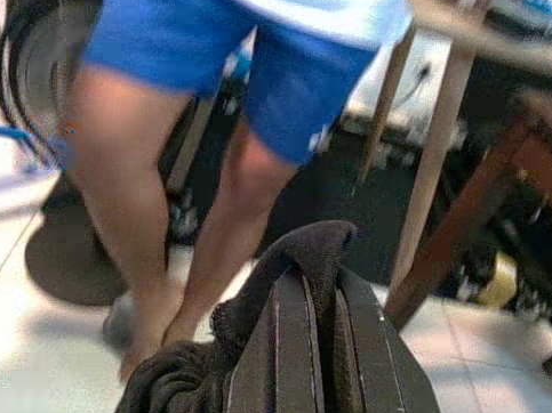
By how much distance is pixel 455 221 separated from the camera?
715mm

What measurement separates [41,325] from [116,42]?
0.610 m

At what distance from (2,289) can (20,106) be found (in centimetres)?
38.8

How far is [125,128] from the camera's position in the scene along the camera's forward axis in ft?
1.822

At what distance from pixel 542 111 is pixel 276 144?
34.3 cm

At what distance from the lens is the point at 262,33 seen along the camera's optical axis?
22.84 inches

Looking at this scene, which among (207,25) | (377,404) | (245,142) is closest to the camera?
(377,404)

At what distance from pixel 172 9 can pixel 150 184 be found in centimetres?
22.4

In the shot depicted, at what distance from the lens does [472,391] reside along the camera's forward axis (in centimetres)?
106.0

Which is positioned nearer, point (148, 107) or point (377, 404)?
point (377, 404)

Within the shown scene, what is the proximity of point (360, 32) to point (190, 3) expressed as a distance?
0.203 meters

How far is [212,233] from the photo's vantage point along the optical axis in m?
0.785

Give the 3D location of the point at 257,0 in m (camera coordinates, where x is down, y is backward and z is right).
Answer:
(-0.231, -0.526, -0.021)

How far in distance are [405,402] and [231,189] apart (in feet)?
2.167

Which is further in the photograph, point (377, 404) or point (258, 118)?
point (258, 118)

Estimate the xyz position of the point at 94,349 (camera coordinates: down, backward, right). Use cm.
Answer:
(27.5, -87.5, -34.8)

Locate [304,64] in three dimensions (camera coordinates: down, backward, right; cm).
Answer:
(-17.6, -57.9, 3.5)

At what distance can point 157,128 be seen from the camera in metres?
0.580

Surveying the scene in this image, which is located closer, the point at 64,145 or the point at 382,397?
the point at 382,397

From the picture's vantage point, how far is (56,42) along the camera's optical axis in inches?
29.47

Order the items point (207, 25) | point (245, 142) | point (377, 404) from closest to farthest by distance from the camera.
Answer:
point (377, 404)
point (207, 25)
point (245, 142)

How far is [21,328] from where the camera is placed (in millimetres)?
867

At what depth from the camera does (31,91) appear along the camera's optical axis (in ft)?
2.480
